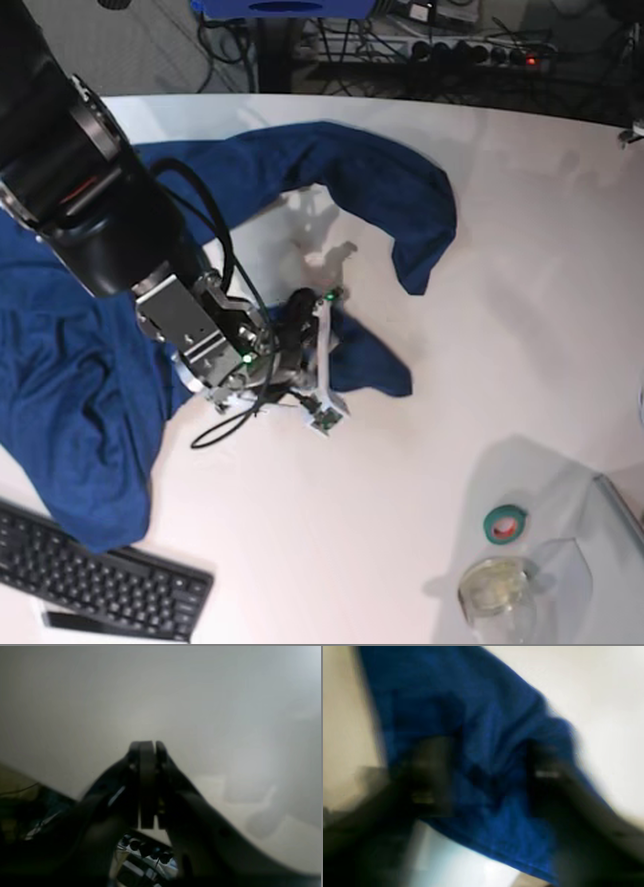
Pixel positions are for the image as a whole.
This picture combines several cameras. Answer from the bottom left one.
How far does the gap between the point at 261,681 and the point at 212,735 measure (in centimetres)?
7.3

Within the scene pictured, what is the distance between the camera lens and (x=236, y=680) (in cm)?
19.9

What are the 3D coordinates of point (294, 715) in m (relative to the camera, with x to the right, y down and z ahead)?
(0.119, -0.046, 0.190)

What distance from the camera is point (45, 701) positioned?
19.6 centimetres

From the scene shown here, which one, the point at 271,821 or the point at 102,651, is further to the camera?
the point at 102,651

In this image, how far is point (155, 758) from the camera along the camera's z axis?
105mm

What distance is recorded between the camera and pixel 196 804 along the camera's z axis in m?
0.07

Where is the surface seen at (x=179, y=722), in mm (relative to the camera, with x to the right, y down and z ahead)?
(17, -40, 189)

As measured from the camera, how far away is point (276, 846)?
0.538ft

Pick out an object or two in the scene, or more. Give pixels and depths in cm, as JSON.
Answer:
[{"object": "bare table", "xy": [164, 685], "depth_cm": 19.9}]

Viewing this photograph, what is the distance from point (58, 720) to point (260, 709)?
18.9cm

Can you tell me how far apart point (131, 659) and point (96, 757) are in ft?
0.36

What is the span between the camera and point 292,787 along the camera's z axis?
17.4cm

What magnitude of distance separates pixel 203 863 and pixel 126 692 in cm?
17.4

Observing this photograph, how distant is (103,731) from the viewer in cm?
18.7

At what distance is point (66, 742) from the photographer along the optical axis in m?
0.18
